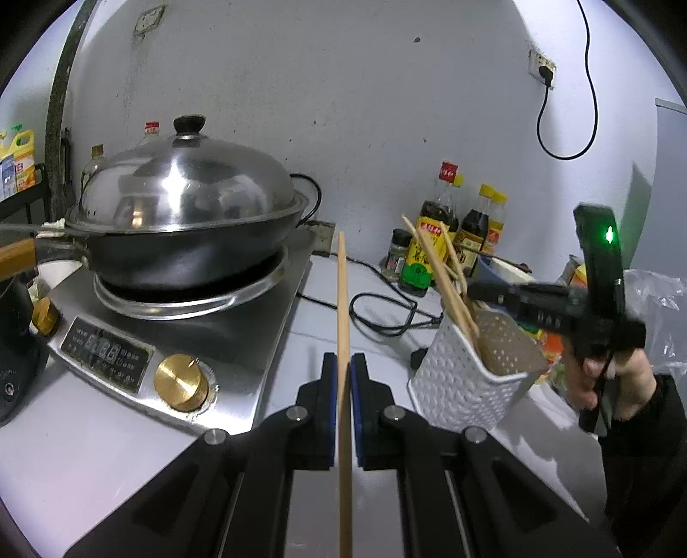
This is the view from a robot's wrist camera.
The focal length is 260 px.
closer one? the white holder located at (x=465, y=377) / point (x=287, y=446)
Point (x=287, y=446).
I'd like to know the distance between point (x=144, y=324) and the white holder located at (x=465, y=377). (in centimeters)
30 cm.
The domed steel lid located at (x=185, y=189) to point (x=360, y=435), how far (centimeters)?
23 cm.
